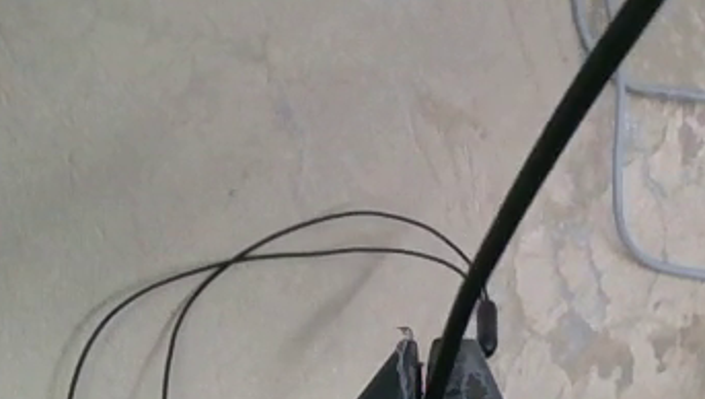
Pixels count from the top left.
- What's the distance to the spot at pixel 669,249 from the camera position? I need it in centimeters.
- Estimated at 39.7 centimeters.
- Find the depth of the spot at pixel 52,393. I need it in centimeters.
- Around 27.2 centimeters.
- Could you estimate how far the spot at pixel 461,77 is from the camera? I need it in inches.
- 14.3 inches, roughly.
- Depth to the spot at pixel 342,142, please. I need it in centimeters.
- Estimated at 33.2 centimeters.
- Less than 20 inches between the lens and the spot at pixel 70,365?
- Yes
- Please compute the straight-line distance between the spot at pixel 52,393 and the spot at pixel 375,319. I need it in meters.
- About 0.108 meters, straight-line.
